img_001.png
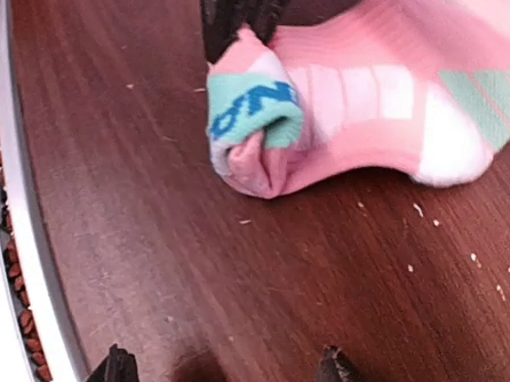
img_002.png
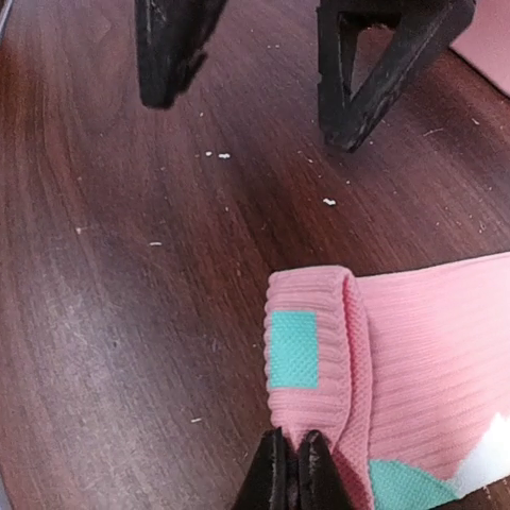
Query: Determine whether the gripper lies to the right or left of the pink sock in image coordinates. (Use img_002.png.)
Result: left
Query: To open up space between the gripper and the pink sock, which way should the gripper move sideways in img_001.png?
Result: left
